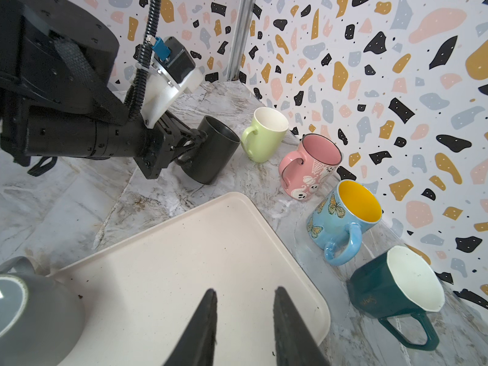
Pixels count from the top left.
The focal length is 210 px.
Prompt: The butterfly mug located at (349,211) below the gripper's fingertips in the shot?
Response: Nope.

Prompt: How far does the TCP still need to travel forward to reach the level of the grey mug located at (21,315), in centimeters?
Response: 4.2cm.

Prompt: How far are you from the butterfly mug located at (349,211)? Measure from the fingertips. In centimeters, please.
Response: 28.5cm.

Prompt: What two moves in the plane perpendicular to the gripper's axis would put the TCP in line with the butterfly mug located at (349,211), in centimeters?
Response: 16.7cm right, then 10.0cm down.

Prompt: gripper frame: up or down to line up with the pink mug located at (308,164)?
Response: Down.

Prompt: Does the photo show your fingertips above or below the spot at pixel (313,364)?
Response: Above.

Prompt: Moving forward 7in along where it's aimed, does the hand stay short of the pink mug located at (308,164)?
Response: Yep.

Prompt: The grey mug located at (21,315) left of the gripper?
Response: Yep.

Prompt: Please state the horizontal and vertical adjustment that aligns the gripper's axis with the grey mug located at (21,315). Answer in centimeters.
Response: 17.8cm left, then 7.7cm down.

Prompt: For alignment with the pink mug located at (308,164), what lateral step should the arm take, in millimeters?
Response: 124mm right.

